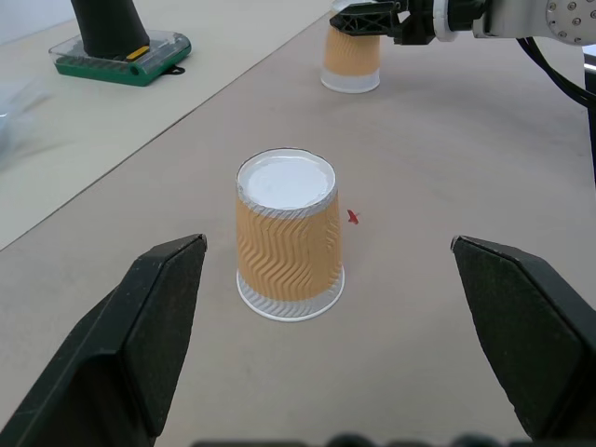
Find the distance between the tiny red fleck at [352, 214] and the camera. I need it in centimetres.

The camera is 28.1 cm from the tiny red fleck at [352, 214].

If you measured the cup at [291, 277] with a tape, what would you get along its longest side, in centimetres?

10.1 cm or so.

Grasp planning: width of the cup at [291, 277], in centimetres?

Close to 5.6 cm.

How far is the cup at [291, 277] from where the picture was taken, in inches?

About 8.0 in from the camera.

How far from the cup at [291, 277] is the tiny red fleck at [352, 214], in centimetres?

Best guess: 9.8 cm.

